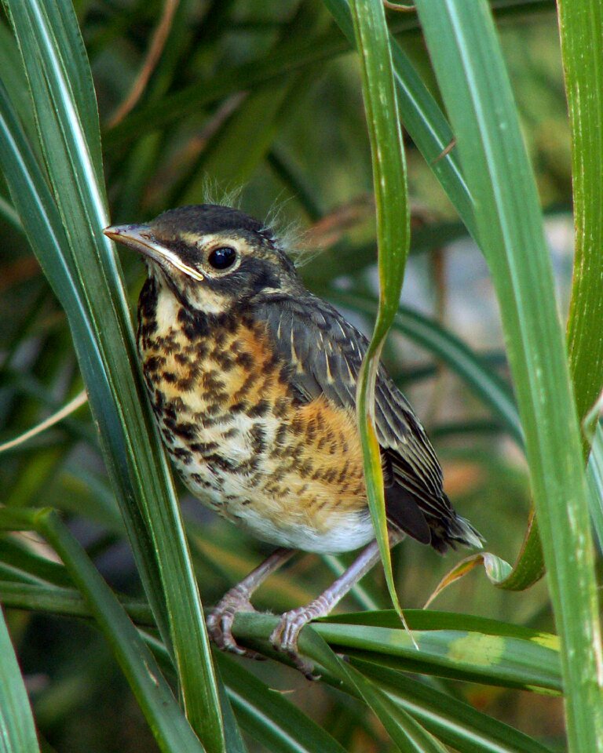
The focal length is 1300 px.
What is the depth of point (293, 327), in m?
0.537
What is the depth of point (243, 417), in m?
0.513
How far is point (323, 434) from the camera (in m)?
0.528
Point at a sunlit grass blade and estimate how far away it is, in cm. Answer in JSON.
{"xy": [432, 647], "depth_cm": 40.0}
